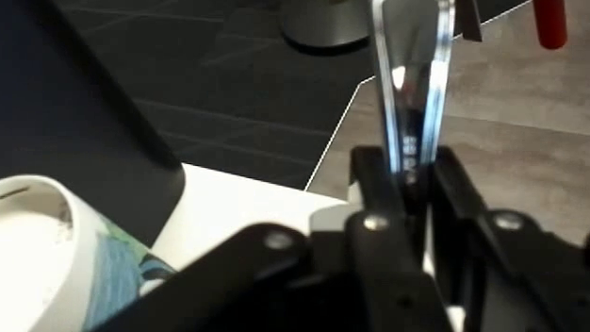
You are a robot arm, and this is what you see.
the surface at (286, 168) or the surface at (527, 255) farther away = surface at (286, 168)
the surface at (107, 44) or the surface at (229, 131) farther away = surface at (107, 44)
the surface at (132, 42) or the surface at (287, 63) farther away = surface at (132, 42)
lens-to-surface at (270, 69) distance (feet) = 5.7
